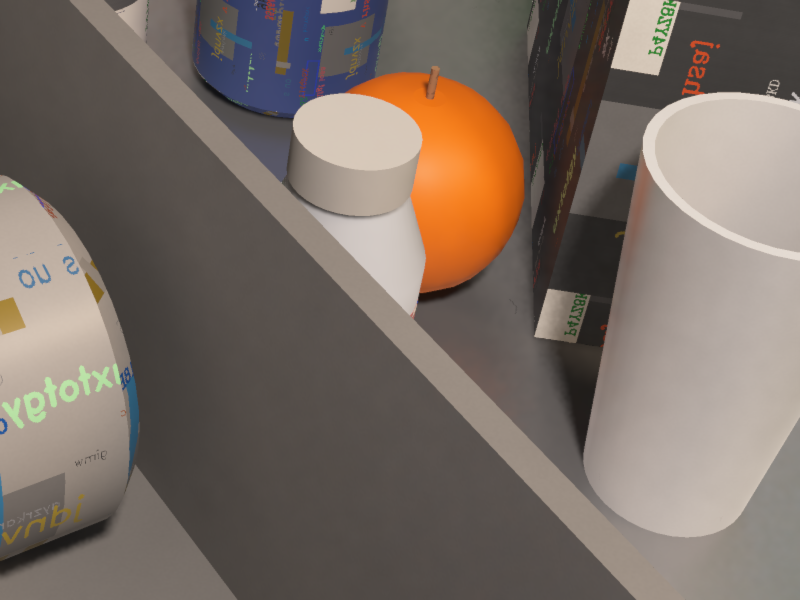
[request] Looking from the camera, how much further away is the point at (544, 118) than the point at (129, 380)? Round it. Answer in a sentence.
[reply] The point at (544, 118) is farther from the camera than the point at (129, 380) by 18 cm.
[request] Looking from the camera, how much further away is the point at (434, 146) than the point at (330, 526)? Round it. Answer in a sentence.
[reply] The point at (434, 146) is farther from the camera than the point at (330, 526) by 12 cm.
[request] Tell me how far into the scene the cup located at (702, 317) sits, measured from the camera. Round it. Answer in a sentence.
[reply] The distance from the camera to the cup located at (702, 317) comes out to 40 cm.
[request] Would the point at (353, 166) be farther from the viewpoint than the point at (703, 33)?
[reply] no
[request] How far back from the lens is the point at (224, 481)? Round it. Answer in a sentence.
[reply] In camera coordinates, the point at (224, 481) has a depth of 40 cm.
